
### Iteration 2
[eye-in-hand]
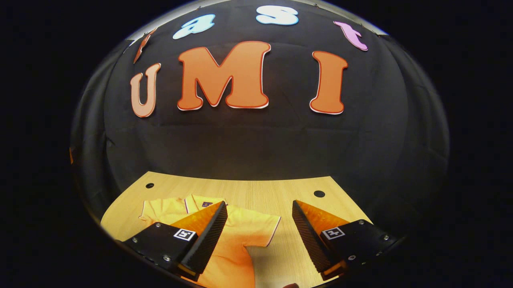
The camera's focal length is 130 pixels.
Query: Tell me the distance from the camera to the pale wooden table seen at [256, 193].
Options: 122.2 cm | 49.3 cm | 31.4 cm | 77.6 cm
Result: 49.3 cm
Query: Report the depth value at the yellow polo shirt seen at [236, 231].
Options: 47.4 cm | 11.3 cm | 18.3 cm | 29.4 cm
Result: 29.4 cm
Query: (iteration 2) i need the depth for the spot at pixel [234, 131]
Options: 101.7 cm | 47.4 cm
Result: 47.4 cm
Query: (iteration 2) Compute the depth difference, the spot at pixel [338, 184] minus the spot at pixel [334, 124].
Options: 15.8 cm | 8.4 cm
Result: 15.8 cm

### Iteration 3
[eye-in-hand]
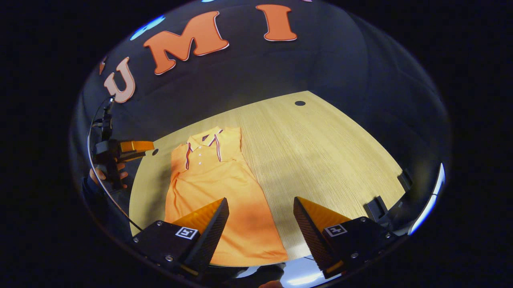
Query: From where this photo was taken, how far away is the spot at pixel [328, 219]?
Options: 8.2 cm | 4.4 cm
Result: 8.2 cm
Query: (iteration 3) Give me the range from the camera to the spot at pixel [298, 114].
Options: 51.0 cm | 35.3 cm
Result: 51.0 cm
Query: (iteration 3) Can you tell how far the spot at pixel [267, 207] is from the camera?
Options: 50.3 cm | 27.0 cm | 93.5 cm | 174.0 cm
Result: 27.0 cm
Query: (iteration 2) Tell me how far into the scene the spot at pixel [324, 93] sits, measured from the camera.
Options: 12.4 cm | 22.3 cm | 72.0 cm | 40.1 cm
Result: 40.1 cm
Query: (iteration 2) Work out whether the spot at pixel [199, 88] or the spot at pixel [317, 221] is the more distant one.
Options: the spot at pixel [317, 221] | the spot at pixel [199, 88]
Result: the spot at pixel [199, 88]
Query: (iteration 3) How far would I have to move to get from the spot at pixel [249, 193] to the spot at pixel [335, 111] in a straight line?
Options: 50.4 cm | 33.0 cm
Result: 50.4 cm
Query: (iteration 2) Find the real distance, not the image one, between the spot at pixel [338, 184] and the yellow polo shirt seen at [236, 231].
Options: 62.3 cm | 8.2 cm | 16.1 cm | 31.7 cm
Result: 62.3 cm
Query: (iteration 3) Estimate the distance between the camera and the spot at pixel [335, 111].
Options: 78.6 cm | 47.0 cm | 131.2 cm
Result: 47.0 cm
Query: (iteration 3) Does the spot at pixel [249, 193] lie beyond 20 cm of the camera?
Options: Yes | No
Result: Yes
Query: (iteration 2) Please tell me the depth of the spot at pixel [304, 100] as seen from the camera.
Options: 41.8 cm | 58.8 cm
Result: 41.8 cm
